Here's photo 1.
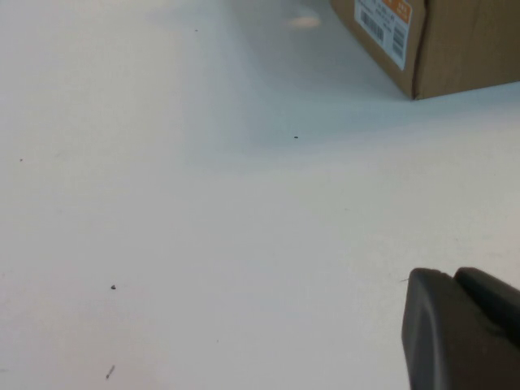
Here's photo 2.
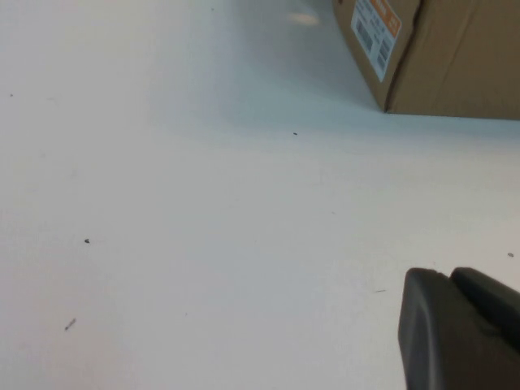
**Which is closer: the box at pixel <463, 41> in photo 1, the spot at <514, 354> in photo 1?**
the spot at <514, 354> in photo 1

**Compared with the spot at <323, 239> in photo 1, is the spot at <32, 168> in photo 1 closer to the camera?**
no

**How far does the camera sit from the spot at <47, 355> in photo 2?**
21.7 cm

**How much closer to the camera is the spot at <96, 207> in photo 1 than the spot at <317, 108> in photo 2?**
7.3 cm

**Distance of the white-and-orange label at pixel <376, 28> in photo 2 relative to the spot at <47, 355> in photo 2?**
34.6 cm

